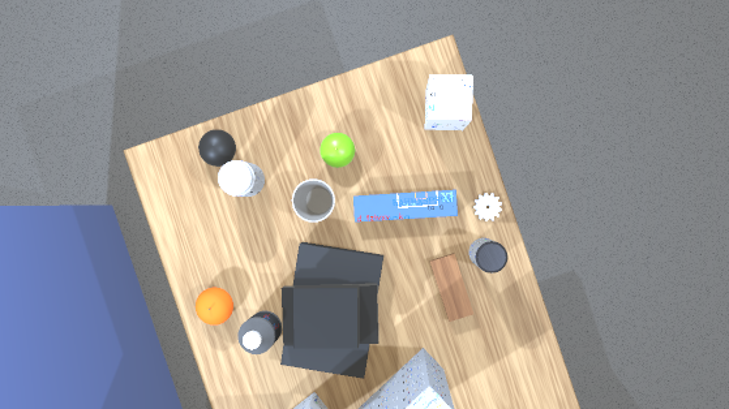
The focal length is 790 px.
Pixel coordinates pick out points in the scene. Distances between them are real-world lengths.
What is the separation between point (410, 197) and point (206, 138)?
0.374m

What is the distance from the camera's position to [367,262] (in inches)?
54.96

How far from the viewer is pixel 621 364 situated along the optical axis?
7.478ft

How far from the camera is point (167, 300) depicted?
2.335 meters

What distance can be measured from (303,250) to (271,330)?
150 millimetres

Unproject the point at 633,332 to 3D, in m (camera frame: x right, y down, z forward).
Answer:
(0.773, 0.370, 2.278)

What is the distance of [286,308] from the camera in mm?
1365

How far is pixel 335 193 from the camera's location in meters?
1.450

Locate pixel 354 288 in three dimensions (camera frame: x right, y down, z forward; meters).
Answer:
(-0.017, 0.139, 1.309)

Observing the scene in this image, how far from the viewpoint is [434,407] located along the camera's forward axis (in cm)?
114.3

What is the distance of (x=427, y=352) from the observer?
1435 millimetres

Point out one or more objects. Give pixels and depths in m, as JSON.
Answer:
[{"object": "cup", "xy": [313, 201], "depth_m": 1.447}, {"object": "can", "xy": [488, 255], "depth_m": 1.305}]

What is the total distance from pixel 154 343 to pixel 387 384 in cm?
110.3

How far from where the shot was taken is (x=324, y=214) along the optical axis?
140.9 cm
